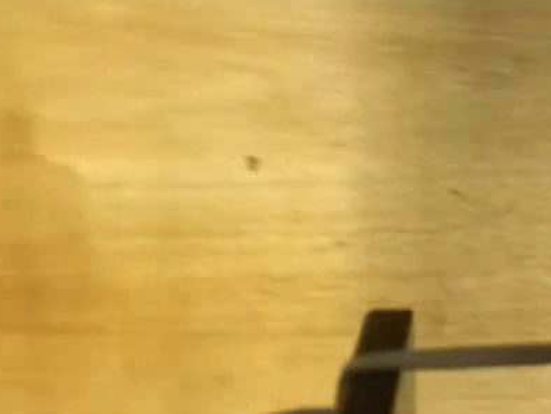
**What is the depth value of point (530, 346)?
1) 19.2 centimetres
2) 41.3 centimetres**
2

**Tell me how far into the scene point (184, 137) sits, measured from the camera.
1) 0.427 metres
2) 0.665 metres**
1

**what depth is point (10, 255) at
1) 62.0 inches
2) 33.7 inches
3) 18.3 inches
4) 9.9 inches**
3

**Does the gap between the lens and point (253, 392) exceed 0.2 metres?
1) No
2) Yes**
2

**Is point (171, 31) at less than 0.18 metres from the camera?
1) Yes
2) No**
2

